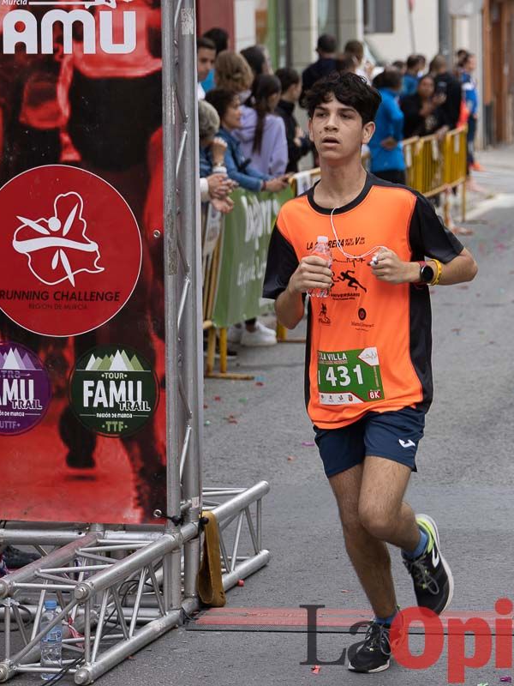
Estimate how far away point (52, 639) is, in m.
5.86
